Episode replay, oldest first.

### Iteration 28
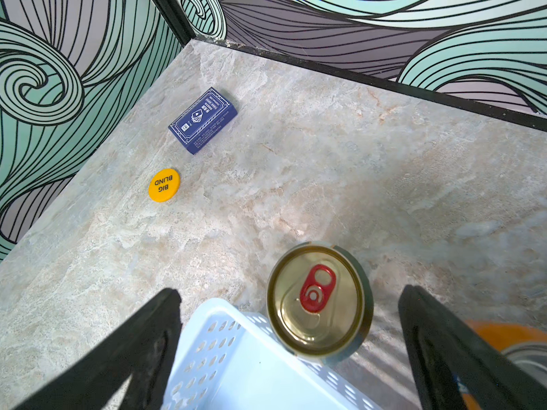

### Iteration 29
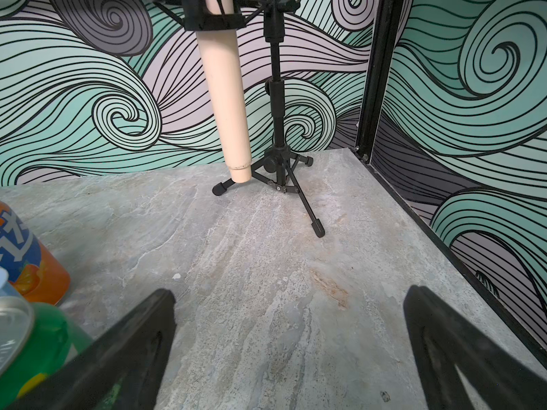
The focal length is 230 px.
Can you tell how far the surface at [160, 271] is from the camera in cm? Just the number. 29.2
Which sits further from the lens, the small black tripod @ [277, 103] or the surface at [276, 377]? small black tripod @ [277, 103]
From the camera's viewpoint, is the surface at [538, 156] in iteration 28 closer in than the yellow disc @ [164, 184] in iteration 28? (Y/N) Y
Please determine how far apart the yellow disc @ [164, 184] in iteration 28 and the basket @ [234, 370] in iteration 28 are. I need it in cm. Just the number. 25.3
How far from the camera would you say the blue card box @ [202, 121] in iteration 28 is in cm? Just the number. 36.3
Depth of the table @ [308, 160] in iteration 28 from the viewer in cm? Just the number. 30.0
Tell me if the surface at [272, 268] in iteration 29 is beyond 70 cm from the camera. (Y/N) N
